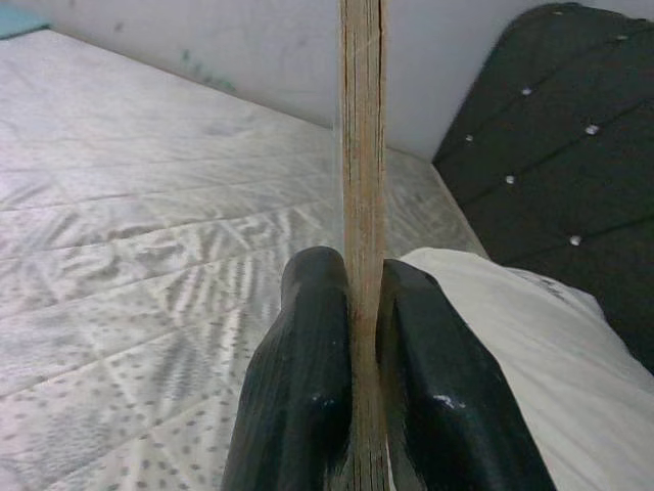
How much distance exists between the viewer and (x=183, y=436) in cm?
41.3

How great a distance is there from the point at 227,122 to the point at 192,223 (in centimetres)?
45.1

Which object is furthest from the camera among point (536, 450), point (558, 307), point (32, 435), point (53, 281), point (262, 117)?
point (262, 117)

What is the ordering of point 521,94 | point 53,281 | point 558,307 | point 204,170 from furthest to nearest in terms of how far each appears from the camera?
point 521,94
point 204,170
point 558,307
point 53,281

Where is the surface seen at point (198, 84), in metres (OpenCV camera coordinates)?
(-0.374, -0.454, 1.174)

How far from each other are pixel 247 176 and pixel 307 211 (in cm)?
14.6

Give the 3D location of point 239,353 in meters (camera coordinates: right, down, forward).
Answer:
(-0.113, 0.134, 0.516)

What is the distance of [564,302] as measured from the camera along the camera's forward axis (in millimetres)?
607

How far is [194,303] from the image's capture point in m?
0.551

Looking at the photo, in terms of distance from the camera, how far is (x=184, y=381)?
46.0cm

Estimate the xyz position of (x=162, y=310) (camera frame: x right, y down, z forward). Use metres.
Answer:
(-0.211, 0.082, 0.523)

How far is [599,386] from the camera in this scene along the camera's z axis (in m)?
0.467

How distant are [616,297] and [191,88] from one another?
1089 millimetres

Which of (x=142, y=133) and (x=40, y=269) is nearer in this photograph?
(x=40, y=269)

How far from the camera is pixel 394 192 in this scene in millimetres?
1076

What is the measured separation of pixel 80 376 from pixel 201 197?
0.393 metres

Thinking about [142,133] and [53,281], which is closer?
[53,281]

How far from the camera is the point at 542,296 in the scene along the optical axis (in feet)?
1.992

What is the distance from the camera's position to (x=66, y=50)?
103.0 centimetres

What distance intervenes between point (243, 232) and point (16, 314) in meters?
0.340

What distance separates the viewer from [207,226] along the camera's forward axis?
27.19 inches

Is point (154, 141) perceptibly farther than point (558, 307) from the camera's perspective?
Yes

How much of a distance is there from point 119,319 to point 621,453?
54.9cm
